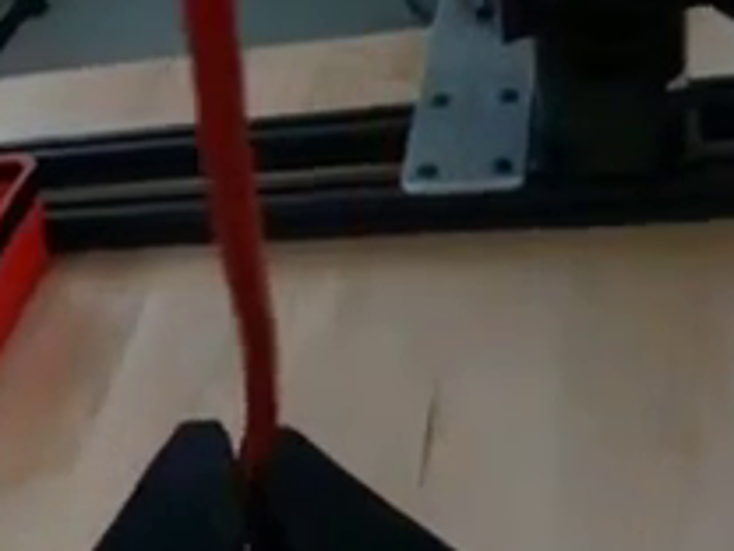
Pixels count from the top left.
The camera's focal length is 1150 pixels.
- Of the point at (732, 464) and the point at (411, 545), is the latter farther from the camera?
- Nope.
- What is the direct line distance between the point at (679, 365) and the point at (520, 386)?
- 0.053 metres.
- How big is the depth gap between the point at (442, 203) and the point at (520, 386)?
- 0.065 metres.
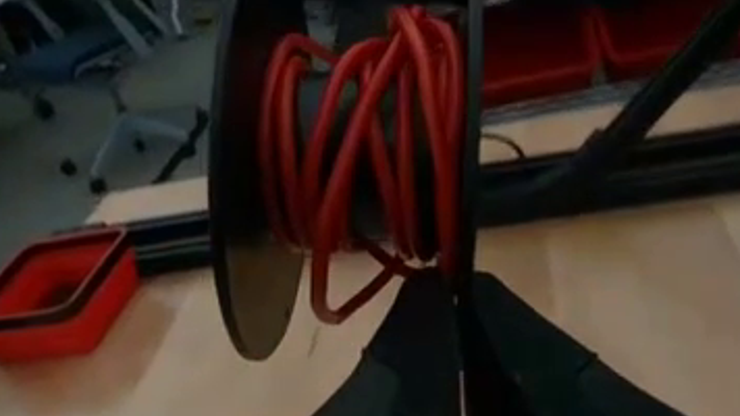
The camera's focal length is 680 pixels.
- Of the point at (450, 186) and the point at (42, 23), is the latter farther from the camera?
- Yep.
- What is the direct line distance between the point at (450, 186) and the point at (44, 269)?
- 0.614 metres.
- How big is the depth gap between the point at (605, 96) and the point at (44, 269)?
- 1.170 metres.
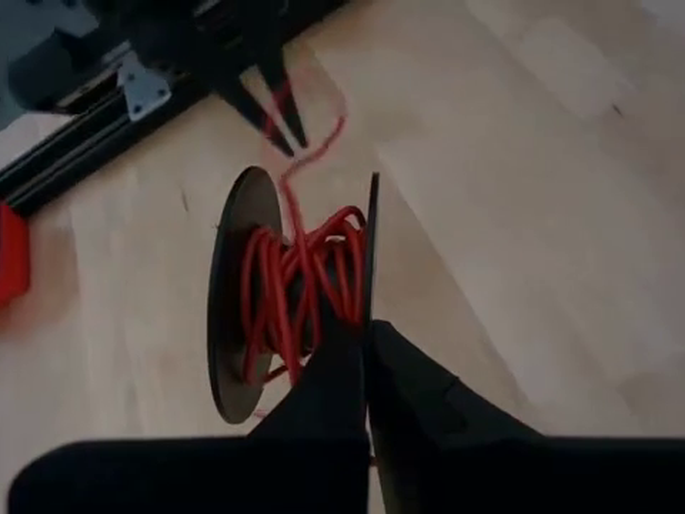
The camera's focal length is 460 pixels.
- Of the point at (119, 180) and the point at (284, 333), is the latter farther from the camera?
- Nope.
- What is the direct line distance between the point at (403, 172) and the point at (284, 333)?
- 0.267 metres.
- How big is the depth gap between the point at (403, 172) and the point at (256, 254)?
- 0.237 metres.
